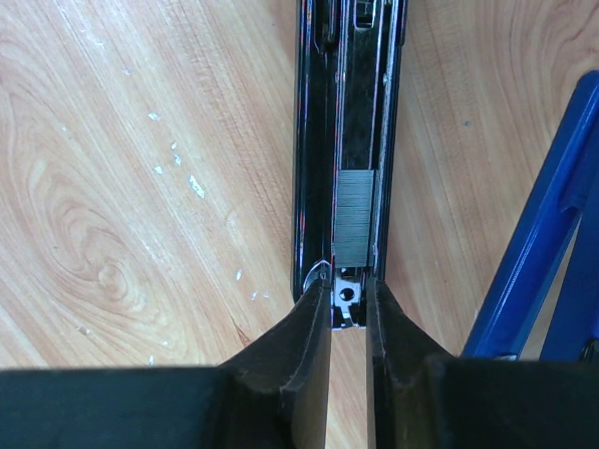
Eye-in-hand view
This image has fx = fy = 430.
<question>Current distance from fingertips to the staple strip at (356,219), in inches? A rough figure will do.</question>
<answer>about 1in</answer>
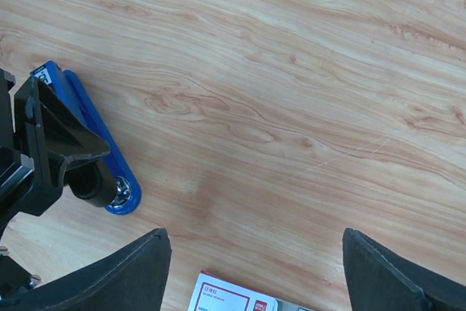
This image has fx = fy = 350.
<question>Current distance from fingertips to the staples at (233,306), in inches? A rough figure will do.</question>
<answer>about 7in</answer>
